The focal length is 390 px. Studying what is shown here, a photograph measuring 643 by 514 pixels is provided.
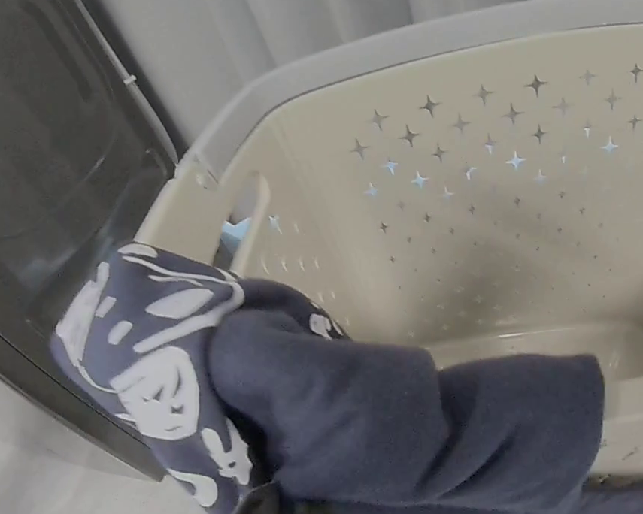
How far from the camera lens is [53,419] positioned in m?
0.30

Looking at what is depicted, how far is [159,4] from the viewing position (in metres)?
0.55

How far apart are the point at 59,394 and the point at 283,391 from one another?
351mm

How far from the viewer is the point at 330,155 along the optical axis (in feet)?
1.01

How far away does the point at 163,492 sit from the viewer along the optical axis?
426 mm

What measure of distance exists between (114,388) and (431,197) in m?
0.30

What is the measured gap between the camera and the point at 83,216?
1.235 feet

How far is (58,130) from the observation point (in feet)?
1.16

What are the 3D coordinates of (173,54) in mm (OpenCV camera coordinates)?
(-248, -356, 607)

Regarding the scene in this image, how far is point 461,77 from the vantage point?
264 mm

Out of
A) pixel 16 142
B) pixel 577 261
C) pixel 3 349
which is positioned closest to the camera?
pixel 3 349

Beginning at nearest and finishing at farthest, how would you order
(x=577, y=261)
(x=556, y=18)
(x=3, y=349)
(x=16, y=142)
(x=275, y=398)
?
(x=275, y=398) < (x=556, y=18) < (x=3, y=349) < (x=16, y=142) < (x=577, y=261)

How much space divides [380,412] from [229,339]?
36mm

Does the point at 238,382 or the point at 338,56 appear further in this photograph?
the point at 338,56

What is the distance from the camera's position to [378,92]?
10.95 inches

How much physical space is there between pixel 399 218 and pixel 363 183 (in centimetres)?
4.9

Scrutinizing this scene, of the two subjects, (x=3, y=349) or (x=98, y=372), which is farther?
(x=3, y=349)

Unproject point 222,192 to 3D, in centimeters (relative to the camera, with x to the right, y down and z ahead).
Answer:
(-5.6, -3.8, 21.9)

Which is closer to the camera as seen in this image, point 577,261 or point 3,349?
point 3,349

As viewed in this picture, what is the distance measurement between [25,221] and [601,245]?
547 mm

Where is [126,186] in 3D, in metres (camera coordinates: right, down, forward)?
(-0.240, -0.091, 0.448)

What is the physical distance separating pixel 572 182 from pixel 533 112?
0.07 m

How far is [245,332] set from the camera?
0.08 m
